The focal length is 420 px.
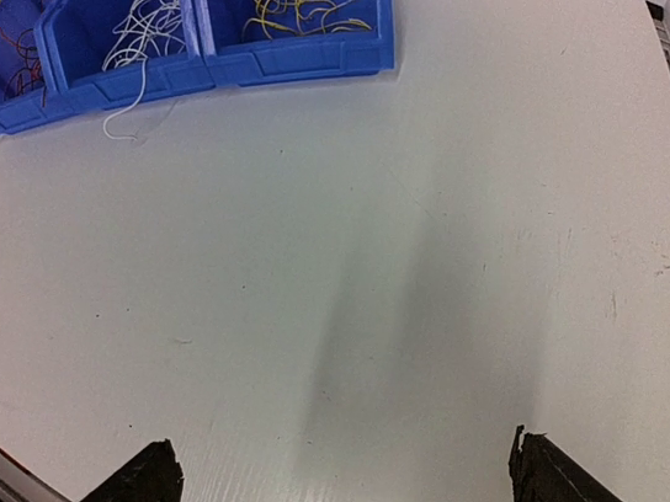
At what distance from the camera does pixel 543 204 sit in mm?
289

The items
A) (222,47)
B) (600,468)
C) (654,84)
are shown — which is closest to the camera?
(600,468)

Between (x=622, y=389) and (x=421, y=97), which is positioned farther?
(x=421, y=97)

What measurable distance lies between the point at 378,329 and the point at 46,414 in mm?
265

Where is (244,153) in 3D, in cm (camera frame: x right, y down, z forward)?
(-7.4, -7.9, 33.2)

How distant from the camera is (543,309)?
0.259 metres

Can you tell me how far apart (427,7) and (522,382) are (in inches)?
14.70

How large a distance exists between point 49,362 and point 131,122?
9.09 inches

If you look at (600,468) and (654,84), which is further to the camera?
(654,84)

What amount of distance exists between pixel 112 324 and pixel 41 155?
0.226 metres

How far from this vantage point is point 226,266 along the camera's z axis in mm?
294

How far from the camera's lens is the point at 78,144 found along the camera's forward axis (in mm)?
363

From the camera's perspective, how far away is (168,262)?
300mm

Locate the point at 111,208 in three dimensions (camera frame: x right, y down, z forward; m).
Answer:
(-0.190, -0.036, 0.326)

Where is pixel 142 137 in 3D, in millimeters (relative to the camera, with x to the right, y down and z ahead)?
(-178, -105, 353)

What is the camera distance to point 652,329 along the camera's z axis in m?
0.242

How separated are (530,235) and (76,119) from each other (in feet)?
1.456

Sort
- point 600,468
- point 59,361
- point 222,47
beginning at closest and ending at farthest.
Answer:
point 600,468 → point 59,361 → point 222,47

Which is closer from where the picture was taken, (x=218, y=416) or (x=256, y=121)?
(x=218, y=416)

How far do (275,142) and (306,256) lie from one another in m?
0.105

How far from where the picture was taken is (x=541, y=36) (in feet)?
1.196

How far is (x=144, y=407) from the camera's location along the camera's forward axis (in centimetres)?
25.8

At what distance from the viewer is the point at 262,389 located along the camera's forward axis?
258mm
